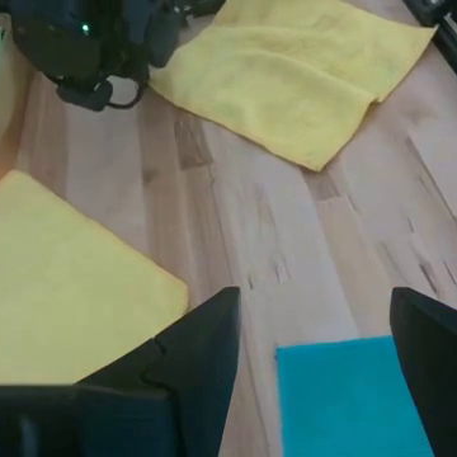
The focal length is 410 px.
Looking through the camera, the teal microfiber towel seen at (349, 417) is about 32.5 centimeters away.
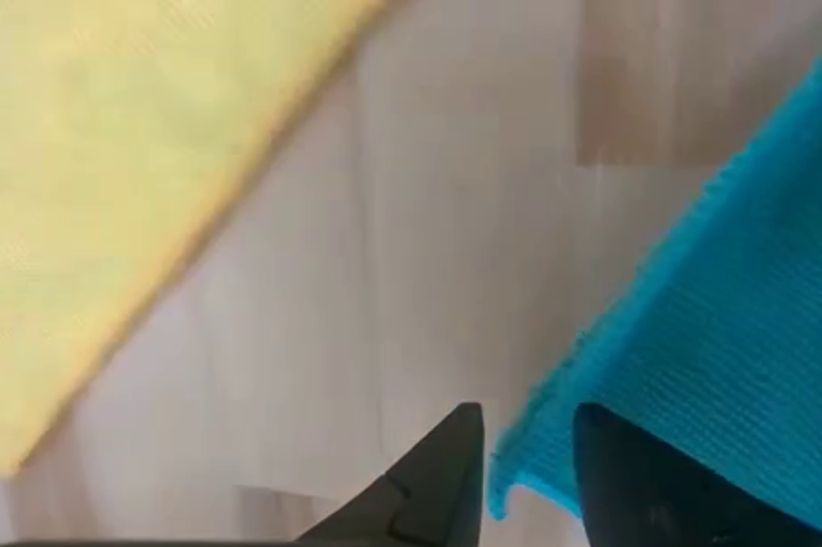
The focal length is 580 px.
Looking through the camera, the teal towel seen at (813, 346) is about 9.7 centimeters away.
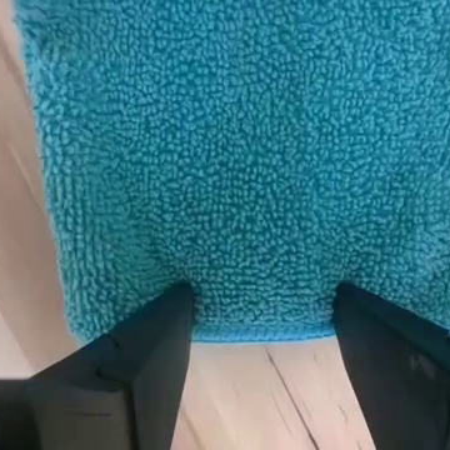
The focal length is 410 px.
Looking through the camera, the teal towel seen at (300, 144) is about 10.0 centimeters away.
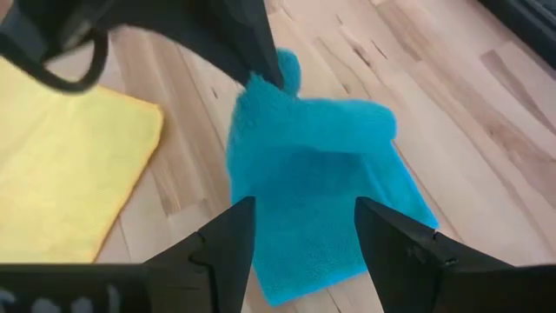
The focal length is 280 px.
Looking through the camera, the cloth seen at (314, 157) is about 25.4 centimeters away.
